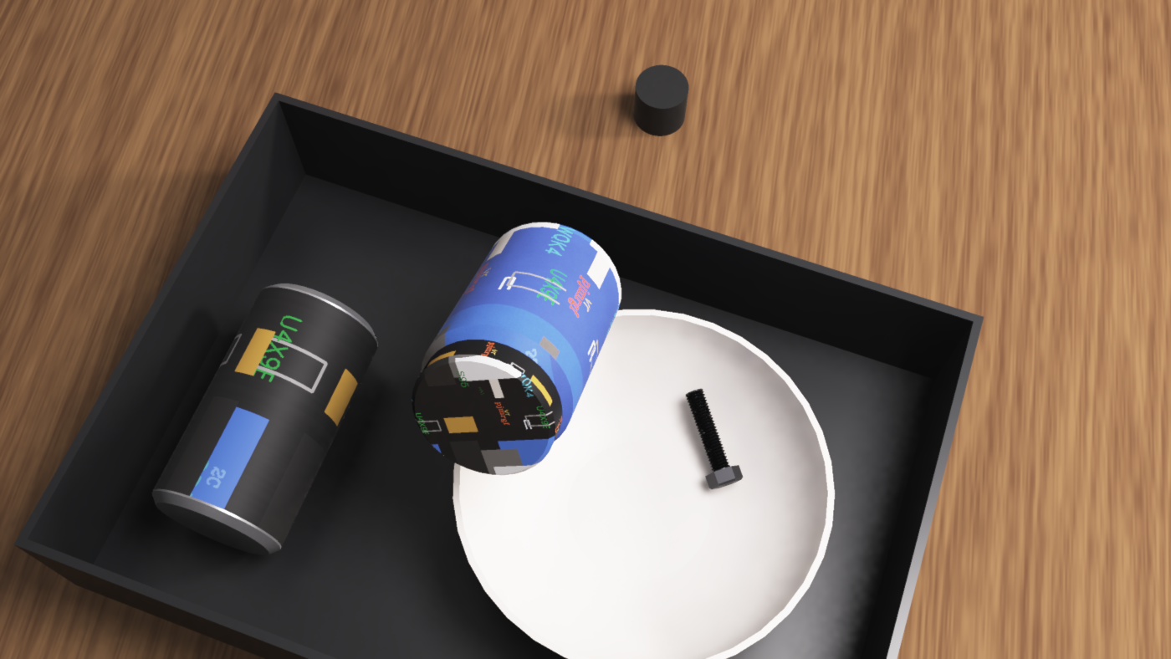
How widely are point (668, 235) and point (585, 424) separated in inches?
4.21

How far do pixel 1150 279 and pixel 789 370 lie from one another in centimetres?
21.5

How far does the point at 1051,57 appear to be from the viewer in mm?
758

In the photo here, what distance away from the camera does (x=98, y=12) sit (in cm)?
76.8

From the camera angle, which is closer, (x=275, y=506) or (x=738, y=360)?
(x=275, y=506)

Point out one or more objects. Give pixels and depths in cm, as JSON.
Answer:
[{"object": "bolt", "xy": [712, 443], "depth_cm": 62.5}, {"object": "jar", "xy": [517, 349], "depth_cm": 50.2}]

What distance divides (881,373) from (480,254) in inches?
9.02

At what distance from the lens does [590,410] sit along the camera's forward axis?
64.4 cm

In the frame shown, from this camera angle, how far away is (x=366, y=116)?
28.99 inches

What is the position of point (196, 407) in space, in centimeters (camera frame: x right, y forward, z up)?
(-20.6, 65.3, -4.1)

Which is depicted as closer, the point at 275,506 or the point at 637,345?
the point at 275,506

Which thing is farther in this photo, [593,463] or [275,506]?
[593,463]

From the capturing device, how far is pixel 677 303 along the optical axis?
0.681 metres

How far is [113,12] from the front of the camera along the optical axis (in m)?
0.768

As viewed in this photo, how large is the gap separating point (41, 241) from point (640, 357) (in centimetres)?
34.7

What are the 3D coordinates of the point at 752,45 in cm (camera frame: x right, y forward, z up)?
(10.3, 76.1, 17.5)

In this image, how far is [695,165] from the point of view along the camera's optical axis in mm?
723

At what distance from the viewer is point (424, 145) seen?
639 millimetres
